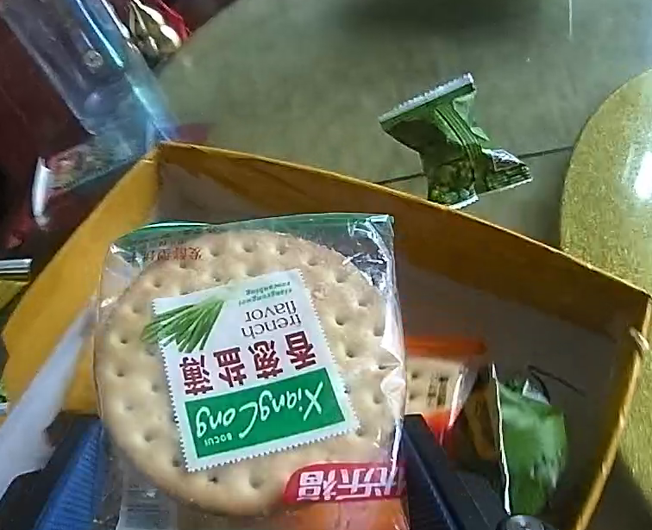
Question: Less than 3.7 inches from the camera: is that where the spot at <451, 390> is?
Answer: no

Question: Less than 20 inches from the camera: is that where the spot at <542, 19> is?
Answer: yes

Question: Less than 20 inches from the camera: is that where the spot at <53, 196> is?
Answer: yes

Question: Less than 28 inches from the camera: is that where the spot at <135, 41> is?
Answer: yes

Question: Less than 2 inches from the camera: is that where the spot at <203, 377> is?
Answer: no

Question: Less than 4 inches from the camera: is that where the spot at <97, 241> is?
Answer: no

